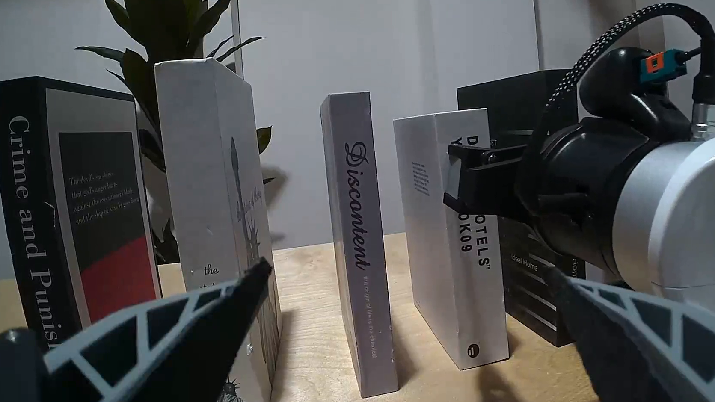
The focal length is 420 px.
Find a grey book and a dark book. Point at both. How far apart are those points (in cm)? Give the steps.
Grey book: pixel (347, 113), depth ≈ 29.9 cm
Dark book: pixel (77, 223), depth ≈ 27.9 cm
Offset across the image ≈ 21.7 cm
Depth offset = 29.9 - 27.9 = 2.0 cm
Distance = √(offset across the image² + depth offset²) = √(21.7² + 2.0²) = 21.8 cm
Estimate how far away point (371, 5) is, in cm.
183.7
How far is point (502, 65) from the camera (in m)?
1.818
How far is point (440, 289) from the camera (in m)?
0.375
